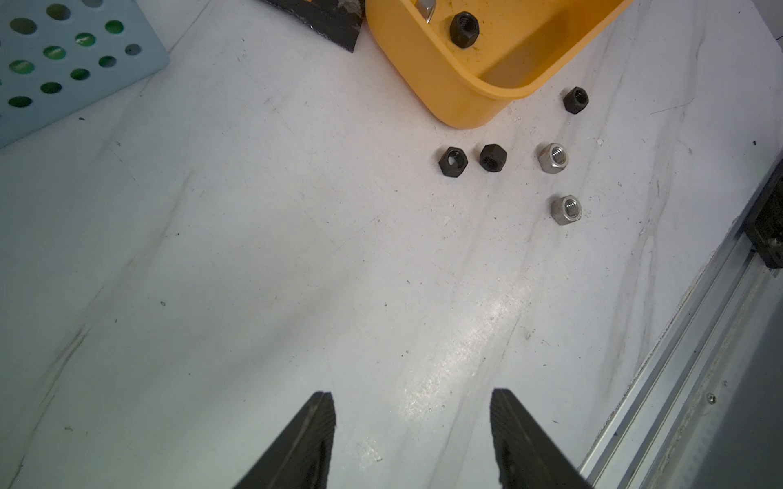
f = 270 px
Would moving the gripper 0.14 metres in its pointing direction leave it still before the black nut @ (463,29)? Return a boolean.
true
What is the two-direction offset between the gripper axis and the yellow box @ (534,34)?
0.136 metres right / 0.141 metres up
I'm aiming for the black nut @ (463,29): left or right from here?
right
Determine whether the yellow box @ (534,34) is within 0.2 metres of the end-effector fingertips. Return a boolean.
false
